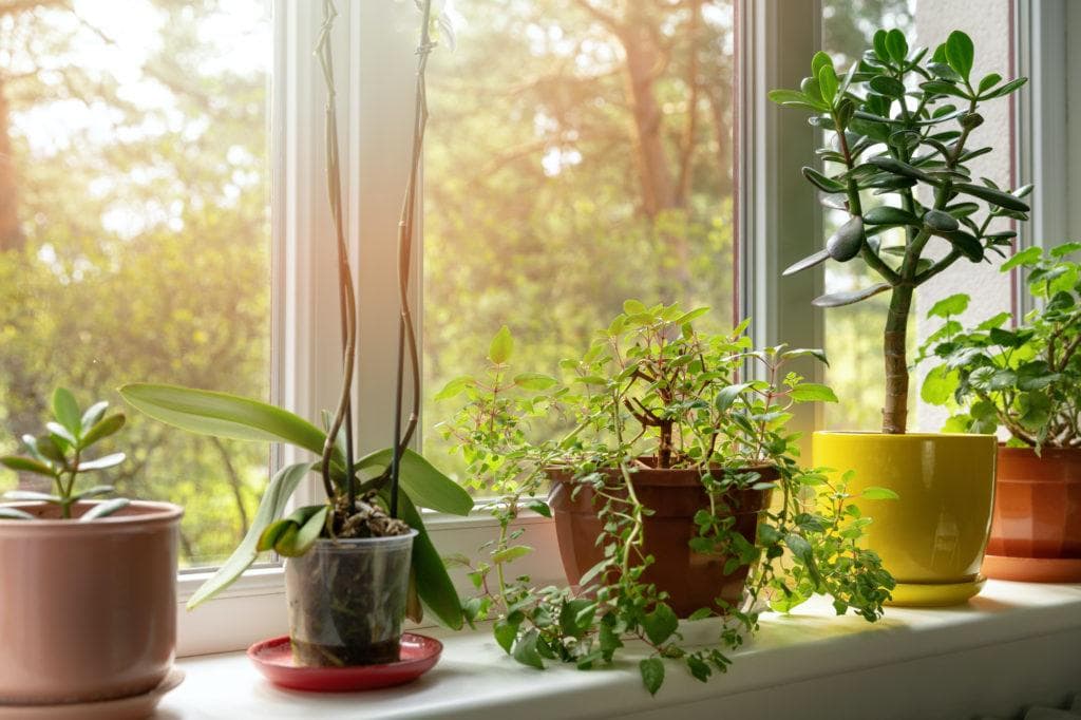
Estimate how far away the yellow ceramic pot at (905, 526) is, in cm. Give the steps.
Endpoints: (810, 456), (997, 456)
Physical size ≈ 24.2 cm
Size in pixels = 997 - 810 = 187 px
Focal length ≈ 1030 px
Depth = focal length × physical size / size in pixels = 1030 × 24.2 / 187 = 133.3 cm
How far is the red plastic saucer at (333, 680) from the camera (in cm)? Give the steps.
Endpoints: (247, 656), (443, 649)
Physical size ≈ 17.9 cm
Size in pixels = √((443 - 247)² + (656 - 649)²) = 196 px
Depth = focal length × physical size / size in pixels = 1030 × 17.9 / 196 = 94.1 cm
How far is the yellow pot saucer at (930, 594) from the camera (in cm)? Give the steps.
Endpoints: (890, 598), (981, 590)
Physical size ≈ 11.9 cm
Size in pixels = √((981 - 890)² + (598 - 590)²) = 91 px
Depth = focal length × physical size / size in pixels = 1030 × 11.9 / 91 = 134.7 cm
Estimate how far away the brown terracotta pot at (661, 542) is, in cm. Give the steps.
Endpoints: (547, 471), (756, 530)
Physical size ≈ 23.0 cm
Size in pixels = √((756 - 547)² + (530 - 471)²) = 217 px
Depth = focal length × physical size / size in pixels = 1030 × 23.0 / 217 = 109.2 cm
